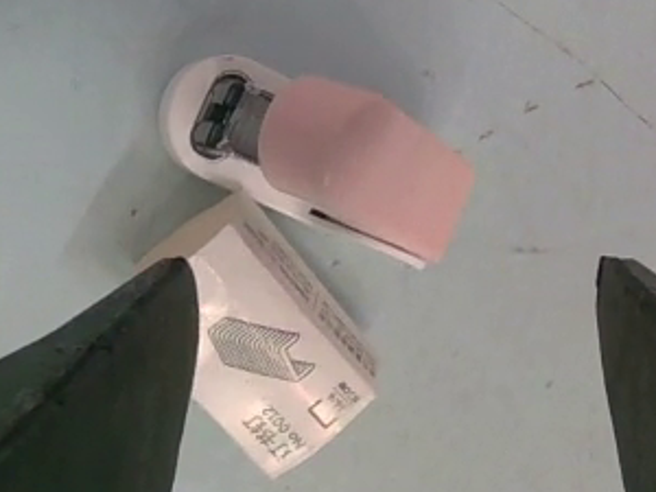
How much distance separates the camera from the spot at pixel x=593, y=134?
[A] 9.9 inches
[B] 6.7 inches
[A] 9.9 inches
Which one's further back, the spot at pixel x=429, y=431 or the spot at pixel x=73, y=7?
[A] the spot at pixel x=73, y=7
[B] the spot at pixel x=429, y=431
[B] the spot at pixel x=429, y=431
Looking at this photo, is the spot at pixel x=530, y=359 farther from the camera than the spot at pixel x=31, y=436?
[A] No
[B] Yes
[B] Yes
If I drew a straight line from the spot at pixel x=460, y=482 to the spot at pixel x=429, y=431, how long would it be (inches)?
0.7 inches
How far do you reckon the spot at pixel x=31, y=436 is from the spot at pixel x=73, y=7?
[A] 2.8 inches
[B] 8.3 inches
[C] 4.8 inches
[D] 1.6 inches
[C] 4.8 inches
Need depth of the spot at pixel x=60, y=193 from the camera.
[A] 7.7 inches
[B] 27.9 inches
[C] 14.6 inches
[A] 7.7 inches
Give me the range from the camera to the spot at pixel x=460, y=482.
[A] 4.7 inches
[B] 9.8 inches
[B] 9.8 inches
